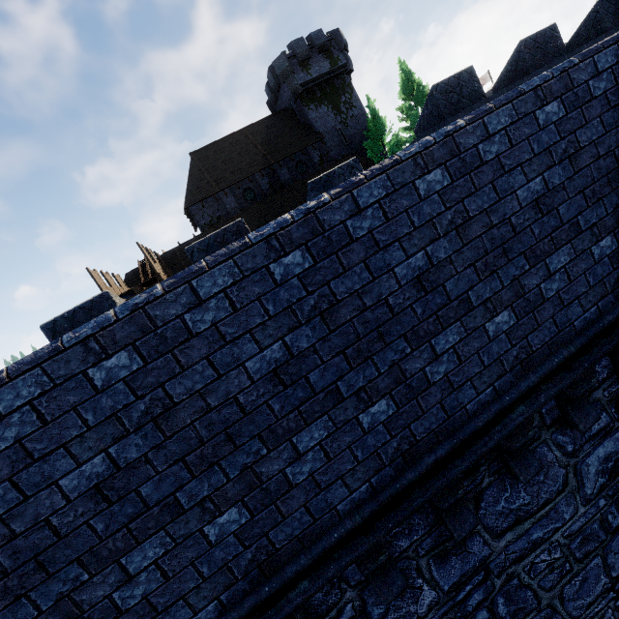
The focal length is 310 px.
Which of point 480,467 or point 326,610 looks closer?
point 326,610

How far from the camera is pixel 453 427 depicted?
9.58ft

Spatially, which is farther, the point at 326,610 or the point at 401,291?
the point at 326,610

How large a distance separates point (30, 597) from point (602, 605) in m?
6.50

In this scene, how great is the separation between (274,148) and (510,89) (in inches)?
1067

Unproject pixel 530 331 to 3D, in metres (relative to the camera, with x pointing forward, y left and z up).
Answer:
(3.09, -2.21, -0.22)

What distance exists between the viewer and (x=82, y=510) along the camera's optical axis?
222 cm

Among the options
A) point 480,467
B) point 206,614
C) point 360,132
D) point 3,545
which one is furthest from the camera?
point 360,132

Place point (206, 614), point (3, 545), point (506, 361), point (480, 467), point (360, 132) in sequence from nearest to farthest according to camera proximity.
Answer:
point (3, 545), point (206, 614), point (506, 361), point (480, 467), point (360, 132)

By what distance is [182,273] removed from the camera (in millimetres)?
2348

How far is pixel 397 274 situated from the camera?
2732 millimetres

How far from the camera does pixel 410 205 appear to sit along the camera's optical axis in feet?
8.98

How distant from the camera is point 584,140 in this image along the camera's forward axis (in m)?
3.16

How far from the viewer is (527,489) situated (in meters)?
3.78

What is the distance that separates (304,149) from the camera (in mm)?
30953

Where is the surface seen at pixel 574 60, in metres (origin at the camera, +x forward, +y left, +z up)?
(3.10, -2.66, 2.49)

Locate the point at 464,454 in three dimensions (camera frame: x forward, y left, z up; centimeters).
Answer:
(309, -155, -144)

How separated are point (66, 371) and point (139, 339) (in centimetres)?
52

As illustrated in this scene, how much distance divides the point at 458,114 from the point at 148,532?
890cm

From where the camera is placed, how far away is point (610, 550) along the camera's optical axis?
4145mm

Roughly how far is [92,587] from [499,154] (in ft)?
16.1

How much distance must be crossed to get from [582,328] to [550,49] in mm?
9418

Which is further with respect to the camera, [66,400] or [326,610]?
[326,610]
